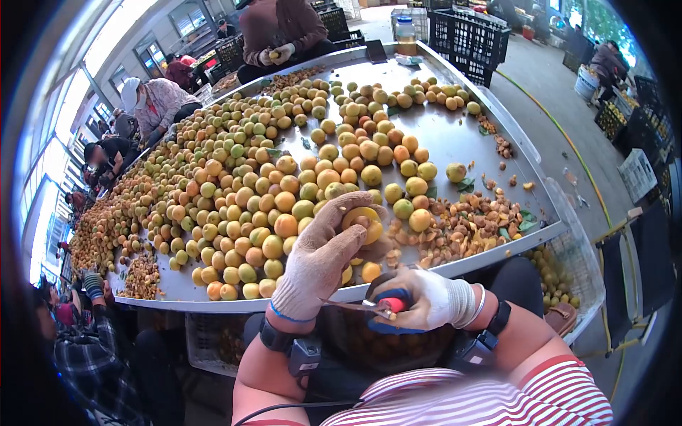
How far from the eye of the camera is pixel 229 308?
1.242 feet

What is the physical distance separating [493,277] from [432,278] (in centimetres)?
21.6

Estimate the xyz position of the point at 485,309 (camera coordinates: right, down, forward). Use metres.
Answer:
(0.167, 0.120, 0.217)

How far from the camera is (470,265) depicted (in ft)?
1.065

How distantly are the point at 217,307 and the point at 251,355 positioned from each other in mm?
210

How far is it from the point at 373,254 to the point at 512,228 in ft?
1.038

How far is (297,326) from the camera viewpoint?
0.236m

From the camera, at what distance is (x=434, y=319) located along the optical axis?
206 mm

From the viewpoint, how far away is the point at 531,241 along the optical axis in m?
0.311

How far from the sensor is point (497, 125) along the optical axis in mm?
483

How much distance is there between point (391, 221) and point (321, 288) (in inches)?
10.48

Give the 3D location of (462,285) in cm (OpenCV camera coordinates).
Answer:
(13.7, 9.0, 23.6)

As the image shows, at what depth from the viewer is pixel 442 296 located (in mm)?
218

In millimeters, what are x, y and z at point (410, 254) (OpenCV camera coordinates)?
(117, 82, 426)

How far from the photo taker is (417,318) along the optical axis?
0.206 meters

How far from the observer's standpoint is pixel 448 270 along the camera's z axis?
32.6cm

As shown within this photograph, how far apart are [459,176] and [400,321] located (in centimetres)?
34.9
